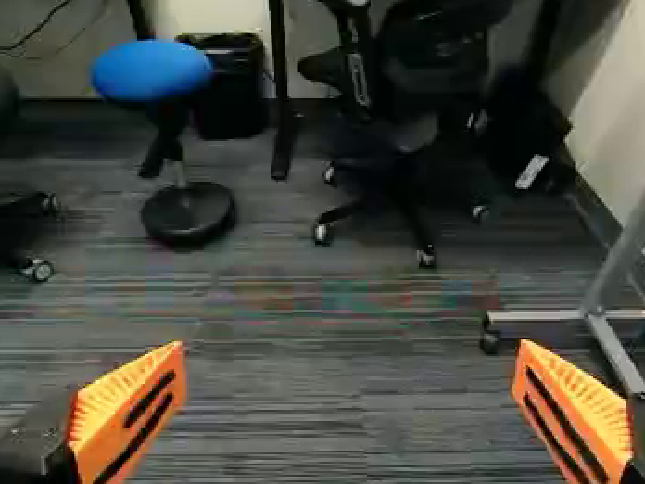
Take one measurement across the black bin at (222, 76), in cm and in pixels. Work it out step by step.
Real size ~ 46.0 cm
Edge pixels: (221, 34), (224, 140)
Size in the image = sqrt((224 - 221)**2 + (140 - 34)**2) = 106 px
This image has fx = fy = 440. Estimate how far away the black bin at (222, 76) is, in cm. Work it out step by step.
Distance = focal length * real size / size in the image = 440 * 46.0 / 106 = 190.9 cm
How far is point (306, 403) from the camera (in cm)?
108.4
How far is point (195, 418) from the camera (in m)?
1.05
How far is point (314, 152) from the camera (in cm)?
201.3
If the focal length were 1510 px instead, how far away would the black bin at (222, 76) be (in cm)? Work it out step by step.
Distance = focal length * real size / size in the image = 1510 * 46.0 / 106 = 655.3 cm
